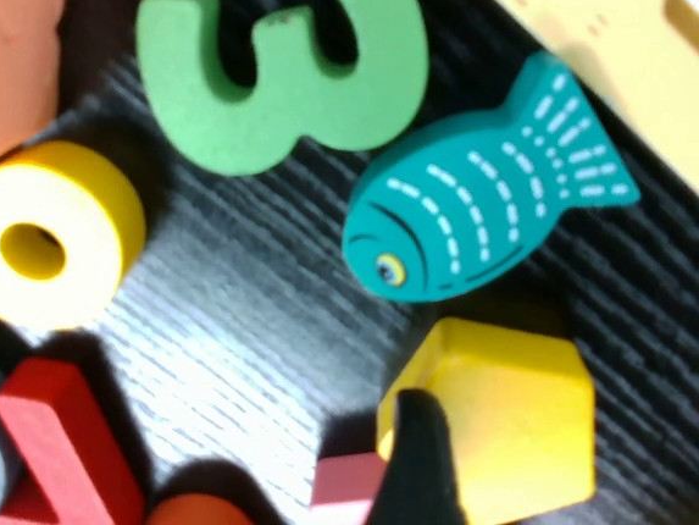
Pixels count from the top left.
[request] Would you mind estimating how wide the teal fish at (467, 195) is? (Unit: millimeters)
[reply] Approximately 21 mm.
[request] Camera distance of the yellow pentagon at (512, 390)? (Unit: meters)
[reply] Close to 0.104 m.
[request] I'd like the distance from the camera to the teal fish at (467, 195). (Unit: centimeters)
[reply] Estimated at 9.4 cm.
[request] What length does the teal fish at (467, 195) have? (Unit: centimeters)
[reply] That's around 3.6 cm.
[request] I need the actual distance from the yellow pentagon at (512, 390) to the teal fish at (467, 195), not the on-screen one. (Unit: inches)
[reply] roughly 1.2 in
